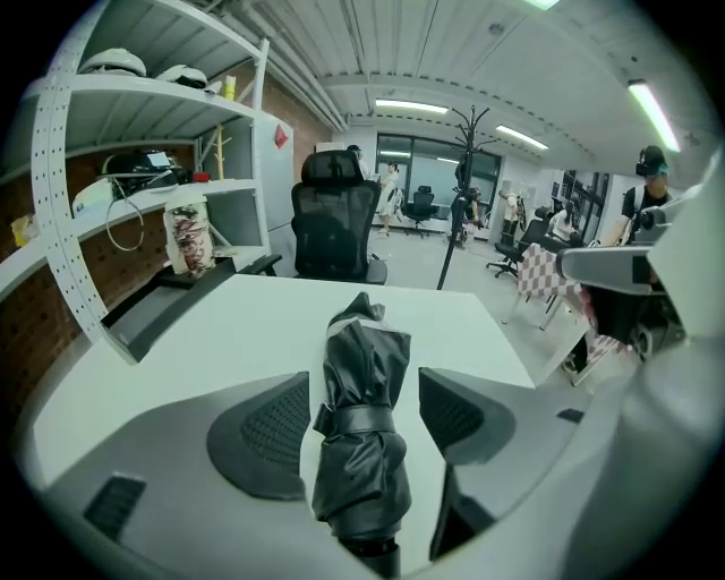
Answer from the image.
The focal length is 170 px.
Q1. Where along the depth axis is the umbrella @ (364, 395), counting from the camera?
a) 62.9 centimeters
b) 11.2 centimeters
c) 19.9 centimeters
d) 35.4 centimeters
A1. b

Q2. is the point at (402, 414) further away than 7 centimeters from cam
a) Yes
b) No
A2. a

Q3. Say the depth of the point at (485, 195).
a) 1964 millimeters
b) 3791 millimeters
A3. b

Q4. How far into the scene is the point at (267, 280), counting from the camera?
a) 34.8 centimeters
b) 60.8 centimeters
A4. a

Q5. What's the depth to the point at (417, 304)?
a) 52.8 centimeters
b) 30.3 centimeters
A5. b

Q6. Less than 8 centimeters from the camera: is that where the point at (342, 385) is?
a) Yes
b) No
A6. b

